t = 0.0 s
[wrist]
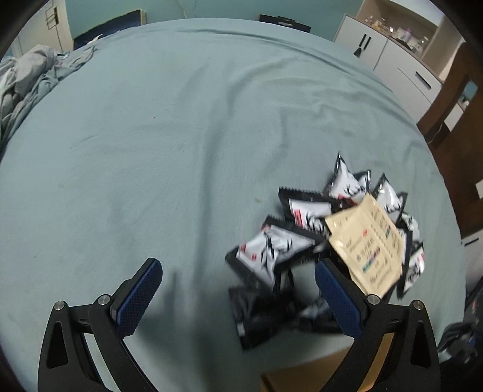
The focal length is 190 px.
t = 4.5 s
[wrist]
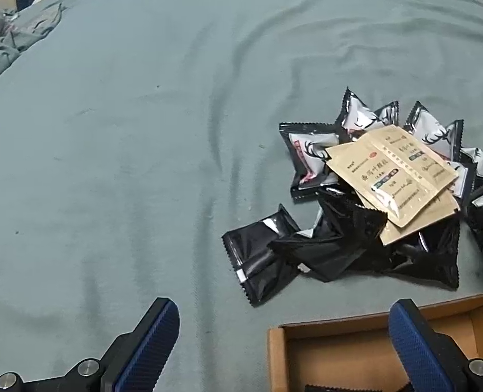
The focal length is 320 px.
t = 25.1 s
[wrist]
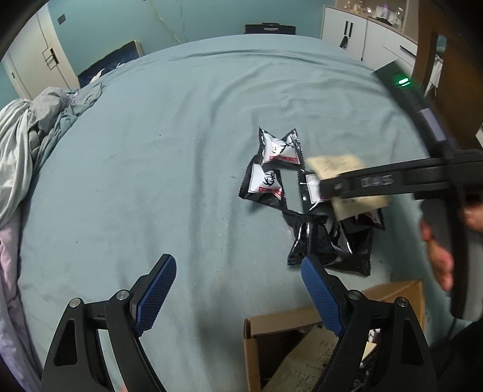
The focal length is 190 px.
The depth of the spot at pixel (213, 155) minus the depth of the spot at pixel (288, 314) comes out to 111 millimetres.
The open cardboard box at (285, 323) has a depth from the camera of 119 millimetres.
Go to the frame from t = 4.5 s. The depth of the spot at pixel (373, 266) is 218 millimetres.
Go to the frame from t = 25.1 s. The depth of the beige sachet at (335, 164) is 199 millimetres.
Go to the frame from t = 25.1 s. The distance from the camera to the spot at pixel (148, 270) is 188 millimetres.
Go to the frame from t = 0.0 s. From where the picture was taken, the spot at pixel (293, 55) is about 320 millimetres away.
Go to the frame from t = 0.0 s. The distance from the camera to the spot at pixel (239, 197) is 167 millimetres.
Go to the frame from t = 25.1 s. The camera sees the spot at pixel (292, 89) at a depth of 322 millimetres.
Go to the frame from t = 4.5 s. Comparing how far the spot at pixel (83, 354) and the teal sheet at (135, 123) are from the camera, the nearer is the spot at pixel (83, 354).
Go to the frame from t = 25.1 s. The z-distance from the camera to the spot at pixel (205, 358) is 146 millimetres.
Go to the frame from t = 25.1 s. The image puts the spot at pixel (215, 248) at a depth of 198 millimetres.
